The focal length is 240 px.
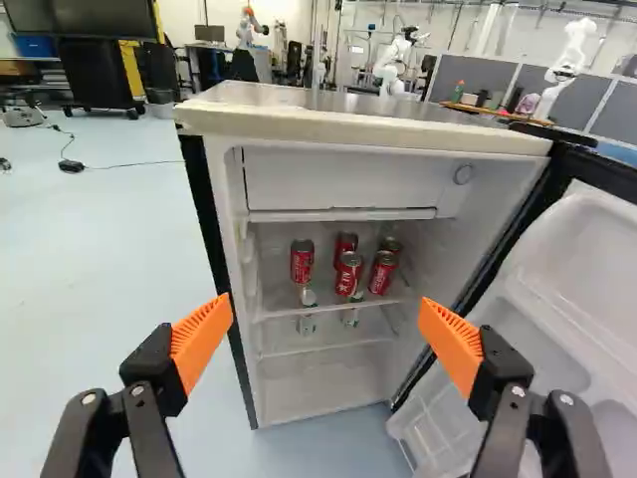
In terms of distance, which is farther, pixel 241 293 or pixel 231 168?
pixel 241 293

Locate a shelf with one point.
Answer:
(333, 305)

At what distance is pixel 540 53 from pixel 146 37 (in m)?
7.620

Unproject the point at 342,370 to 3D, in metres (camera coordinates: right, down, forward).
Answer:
(0.045, 0.398, 0.787)

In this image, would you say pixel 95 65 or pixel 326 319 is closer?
pixel 326 319

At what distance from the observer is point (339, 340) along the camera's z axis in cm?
69.7

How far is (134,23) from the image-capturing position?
93.78 inches

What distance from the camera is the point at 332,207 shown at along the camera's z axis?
401 millimetres

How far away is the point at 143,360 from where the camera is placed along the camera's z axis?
0.106m

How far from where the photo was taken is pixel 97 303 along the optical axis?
88.5 centimetres

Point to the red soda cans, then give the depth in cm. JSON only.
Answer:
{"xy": [347, 276], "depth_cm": 53.9}

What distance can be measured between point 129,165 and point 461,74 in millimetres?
3381

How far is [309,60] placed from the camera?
21.579 feet

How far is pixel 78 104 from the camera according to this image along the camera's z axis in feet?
9.696

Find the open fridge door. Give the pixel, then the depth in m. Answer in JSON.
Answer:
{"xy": [587, 259], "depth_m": 0.280}

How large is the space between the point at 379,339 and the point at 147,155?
103.19 inches

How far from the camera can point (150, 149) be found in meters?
2.311

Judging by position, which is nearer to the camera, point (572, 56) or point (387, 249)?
point (387, 249)

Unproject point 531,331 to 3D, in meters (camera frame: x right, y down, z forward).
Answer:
(0.279, 0.110, 0.323)

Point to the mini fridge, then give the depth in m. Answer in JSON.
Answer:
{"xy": [368, 140], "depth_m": 0.248}

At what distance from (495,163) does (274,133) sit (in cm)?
34.8
